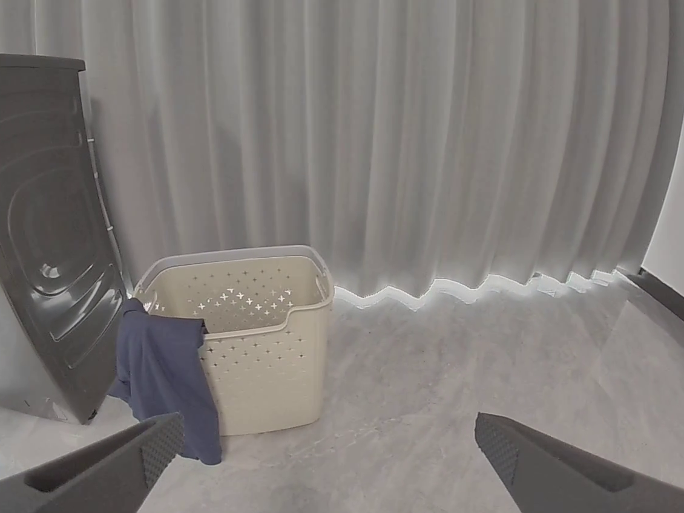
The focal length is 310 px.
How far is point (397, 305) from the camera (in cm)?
111.6
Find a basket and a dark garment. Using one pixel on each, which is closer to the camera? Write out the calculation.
Basket: pixel (262, 303), depth ~ 77.4 cm
Dark garment: pixel (157, 351), depth ~ 45.6 cm
Comparison: 45.6 < 77.4
Closer to the camera: dark garment
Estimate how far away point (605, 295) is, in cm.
112.0
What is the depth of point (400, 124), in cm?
87.2
